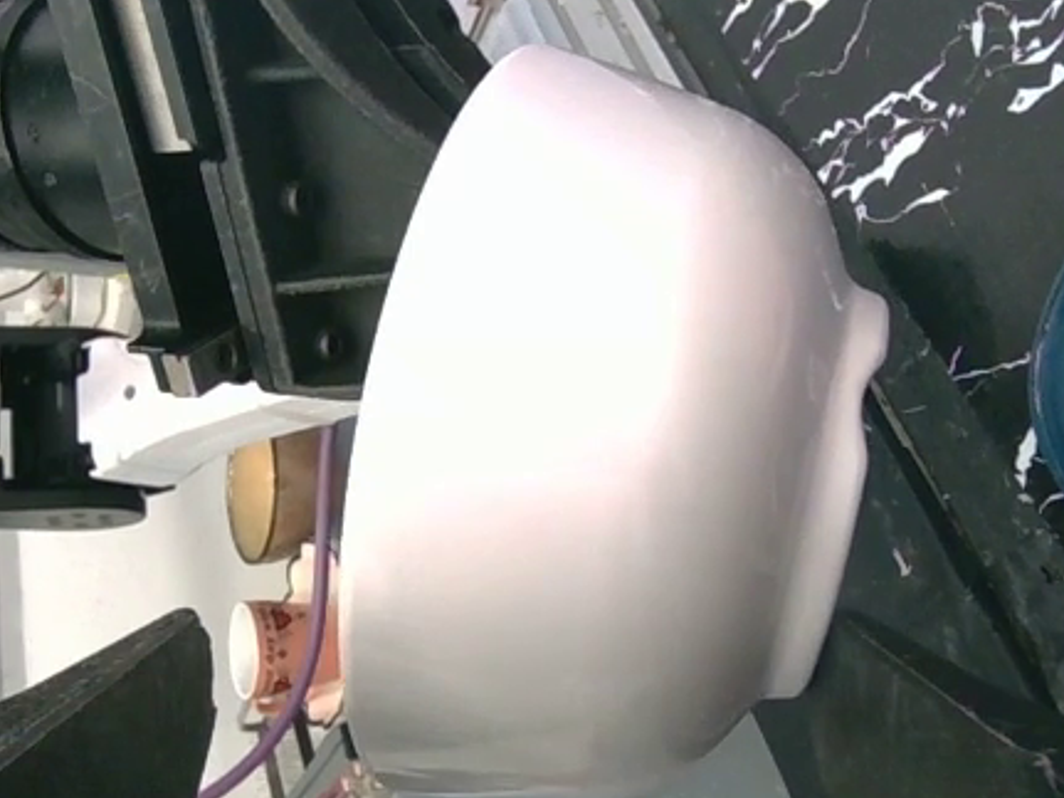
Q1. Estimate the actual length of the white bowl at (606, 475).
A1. 87 mm.

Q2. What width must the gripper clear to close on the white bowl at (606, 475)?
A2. 58 mm.

